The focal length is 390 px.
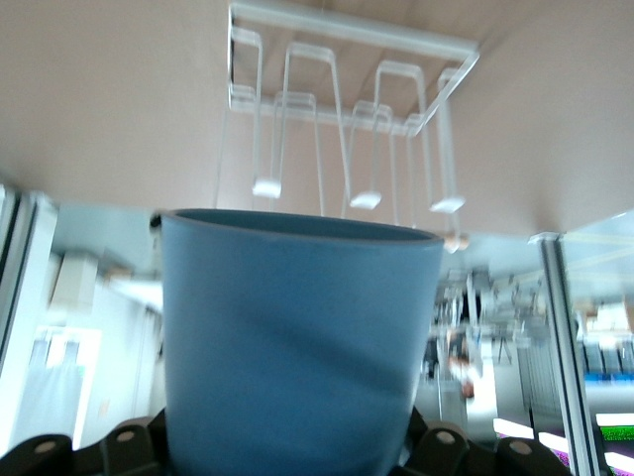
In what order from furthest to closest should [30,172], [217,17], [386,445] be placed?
[30,172] → [217,17] → [386,445]

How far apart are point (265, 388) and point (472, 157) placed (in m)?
0.535

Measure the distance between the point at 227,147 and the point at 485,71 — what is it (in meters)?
0.324

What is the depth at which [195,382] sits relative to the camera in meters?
0.089

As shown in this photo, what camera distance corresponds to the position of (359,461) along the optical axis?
3.68 inches

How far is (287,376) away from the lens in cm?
8.3

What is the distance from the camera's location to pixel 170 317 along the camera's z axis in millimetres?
94

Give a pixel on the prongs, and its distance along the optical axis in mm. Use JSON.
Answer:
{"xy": [366, 200], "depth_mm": 310}

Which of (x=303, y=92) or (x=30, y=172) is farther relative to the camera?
(x=30, y=172)

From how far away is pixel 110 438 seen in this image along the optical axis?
0.347 feet

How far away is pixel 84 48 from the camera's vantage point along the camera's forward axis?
1.137 feet

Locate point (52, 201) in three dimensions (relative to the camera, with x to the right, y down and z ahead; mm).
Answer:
(-502, -76, 712)

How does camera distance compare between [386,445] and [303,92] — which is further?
[303,92]

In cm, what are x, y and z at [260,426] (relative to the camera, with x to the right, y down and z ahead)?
(-1.3, 4.1, 8.5)

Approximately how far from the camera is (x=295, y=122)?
1.498 feet

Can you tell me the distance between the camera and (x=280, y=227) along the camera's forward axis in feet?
0.467

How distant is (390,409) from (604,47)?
0.411m

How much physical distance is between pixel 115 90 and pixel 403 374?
1.429ft
